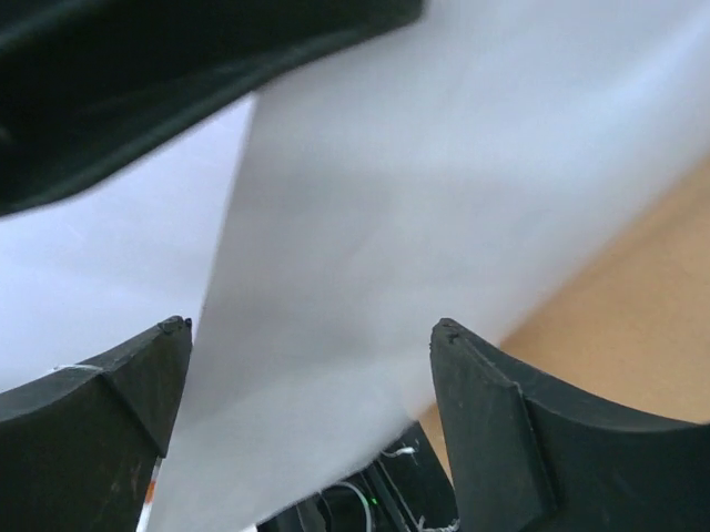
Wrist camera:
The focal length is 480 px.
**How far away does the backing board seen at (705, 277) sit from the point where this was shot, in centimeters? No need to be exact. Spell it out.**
thirty-two centimetres

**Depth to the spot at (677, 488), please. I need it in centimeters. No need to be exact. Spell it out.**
five centimetres

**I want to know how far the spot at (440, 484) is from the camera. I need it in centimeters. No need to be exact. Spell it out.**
forty-one centimetres

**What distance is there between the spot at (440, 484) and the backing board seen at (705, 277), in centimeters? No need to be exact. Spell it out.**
twenty-five centimetres

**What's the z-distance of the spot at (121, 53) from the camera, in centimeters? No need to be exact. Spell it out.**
seven centimetres

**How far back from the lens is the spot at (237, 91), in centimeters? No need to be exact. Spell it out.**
eight centimetres

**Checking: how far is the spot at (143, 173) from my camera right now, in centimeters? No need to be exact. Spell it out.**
forty-six centimetres

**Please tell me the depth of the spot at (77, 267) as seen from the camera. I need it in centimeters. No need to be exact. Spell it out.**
forty-nine centimetres

